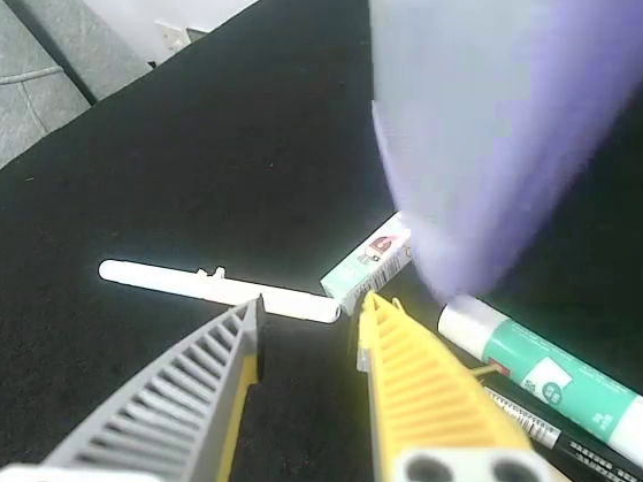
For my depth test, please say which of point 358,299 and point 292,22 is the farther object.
point 292,22
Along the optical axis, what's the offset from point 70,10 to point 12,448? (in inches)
-10
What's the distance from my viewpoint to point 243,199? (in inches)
13
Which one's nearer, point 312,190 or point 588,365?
point 588,365
